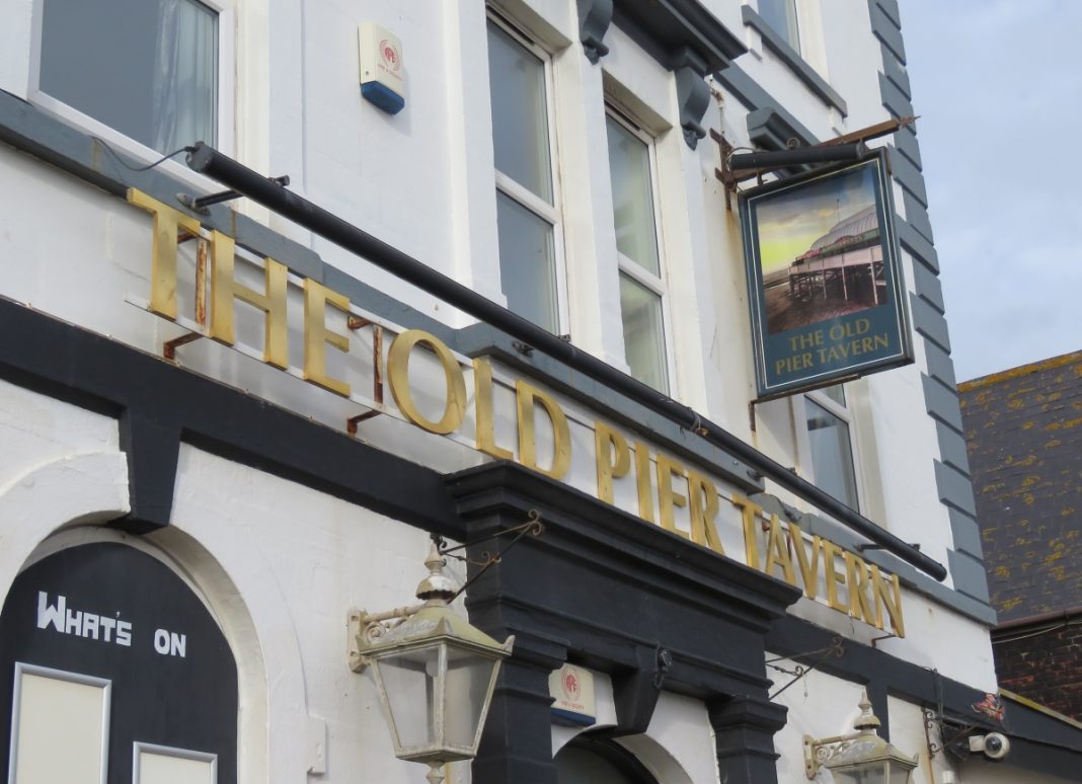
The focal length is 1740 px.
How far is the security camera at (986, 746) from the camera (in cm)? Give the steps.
Edge pixels: (968, 746), (1010, 746)
Physical span ≈ 28.4 cm
Apparent span = 1010 - 968 = 42 px
Distance from the camera = focal length · physical span / apparent span = 1740 · 28.4 / 42 = 1176.6 cm
